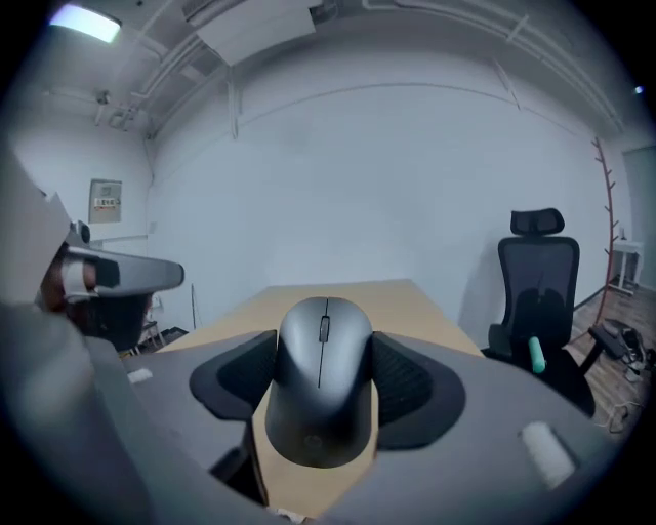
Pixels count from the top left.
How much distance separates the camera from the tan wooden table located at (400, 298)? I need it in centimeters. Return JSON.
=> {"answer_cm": 66.3}
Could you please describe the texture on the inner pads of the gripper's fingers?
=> The dark inner pads have a fine, ridged texture.
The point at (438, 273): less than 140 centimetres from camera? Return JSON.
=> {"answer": true}
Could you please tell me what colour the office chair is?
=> Black
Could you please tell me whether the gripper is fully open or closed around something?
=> Closed around a computer mouse
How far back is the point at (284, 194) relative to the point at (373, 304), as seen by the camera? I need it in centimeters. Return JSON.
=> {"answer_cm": 34.6}
